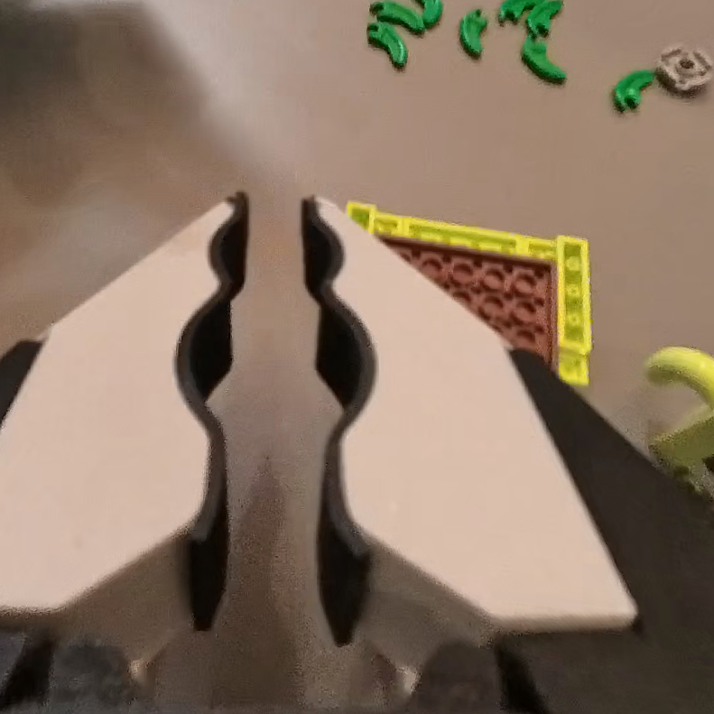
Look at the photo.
the camera and the spot at pixel (396, 24) less than 10 cm apart? (Y/N)
N.

the camera and the spot at pixel (527, 261) less than 7.8 cm apart? (Y/N)
N.

the camera and the spot at pixel (339, 58) less than 50 cm apart? (Y/N)
Y.

